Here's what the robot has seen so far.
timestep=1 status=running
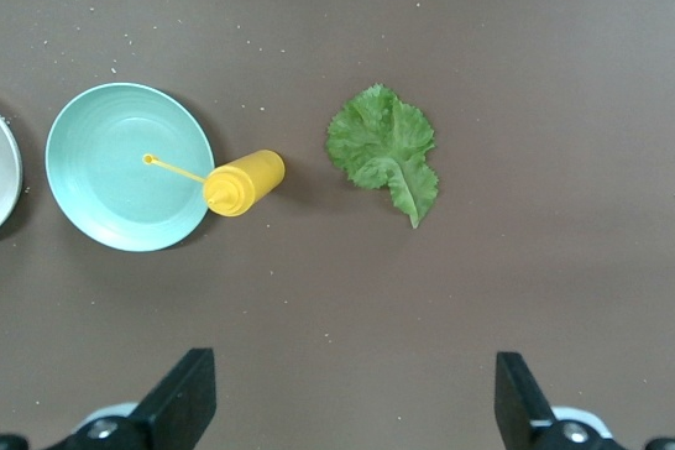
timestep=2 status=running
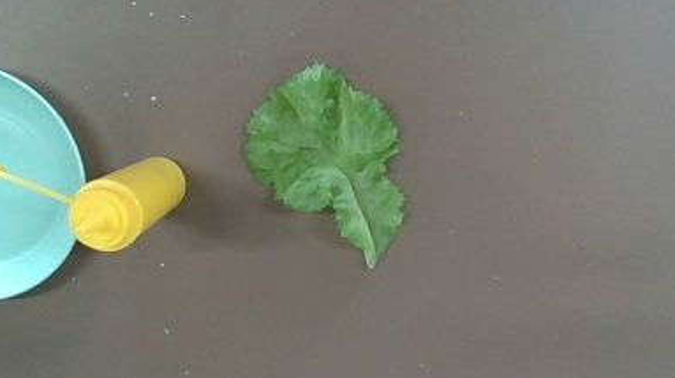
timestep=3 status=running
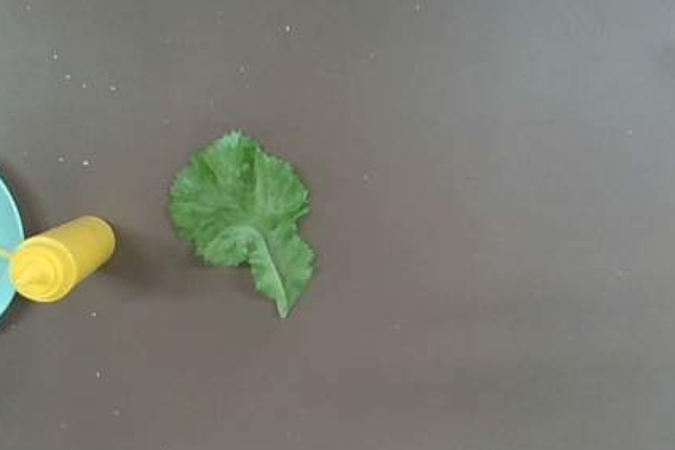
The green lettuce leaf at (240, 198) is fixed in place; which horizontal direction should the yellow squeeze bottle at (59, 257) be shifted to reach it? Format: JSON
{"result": "right"}

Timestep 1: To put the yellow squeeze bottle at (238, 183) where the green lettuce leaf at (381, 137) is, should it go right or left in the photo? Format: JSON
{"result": "right"}

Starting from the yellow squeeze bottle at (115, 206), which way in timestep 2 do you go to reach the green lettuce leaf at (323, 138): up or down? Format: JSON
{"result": "up"}

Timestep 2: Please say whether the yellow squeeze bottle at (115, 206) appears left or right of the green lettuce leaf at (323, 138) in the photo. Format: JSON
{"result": "left"}

